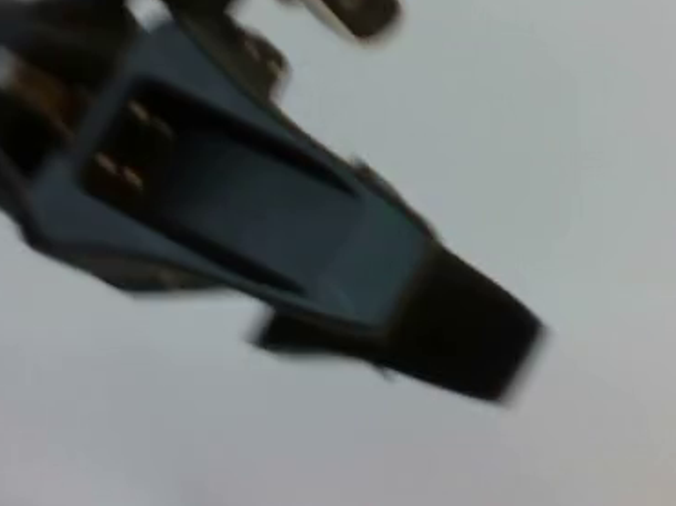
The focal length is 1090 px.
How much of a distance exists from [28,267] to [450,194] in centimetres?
42.2

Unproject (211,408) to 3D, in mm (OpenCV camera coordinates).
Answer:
(-101, 124, 883)

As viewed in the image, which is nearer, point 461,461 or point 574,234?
point 574,234

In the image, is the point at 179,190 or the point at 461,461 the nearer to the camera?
the point at 179,190

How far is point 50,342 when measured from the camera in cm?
95.9

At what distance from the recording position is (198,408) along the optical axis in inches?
35.08

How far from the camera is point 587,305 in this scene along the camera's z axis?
659mm

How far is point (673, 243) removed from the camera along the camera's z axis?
0.616 meters

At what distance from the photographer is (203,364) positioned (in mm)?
869

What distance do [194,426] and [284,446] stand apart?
90 millimetres

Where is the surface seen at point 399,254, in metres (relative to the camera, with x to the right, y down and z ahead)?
(0.011, 0.000, 0.189)

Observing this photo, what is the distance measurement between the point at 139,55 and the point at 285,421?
0.650 metres

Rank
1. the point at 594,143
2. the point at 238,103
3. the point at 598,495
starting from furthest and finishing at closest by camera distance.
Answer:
the point at 598,495 > the point at 594,143 > the point at 238,103

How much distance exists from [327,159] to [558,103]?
0.449 metres

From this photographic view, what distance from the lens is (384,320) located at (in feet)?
0.613

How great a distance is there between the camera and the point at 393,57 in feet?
2.199

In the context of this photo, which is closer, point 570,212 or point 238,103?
point 238,103

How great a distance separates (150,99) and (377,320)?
0.066 metres

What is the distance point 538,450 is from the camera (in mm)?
717

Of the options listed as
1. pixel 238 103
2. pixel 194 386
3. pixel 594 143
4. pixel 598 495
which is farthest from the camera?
pixel 194 386

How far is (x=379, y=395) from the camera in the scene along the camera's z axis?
77.9cm

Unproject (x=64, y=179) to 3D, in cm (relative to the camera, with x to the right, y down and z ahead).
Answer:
(-5.3, -1.4, 21.5)

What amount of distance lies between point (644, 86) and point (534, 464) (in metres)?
0.267
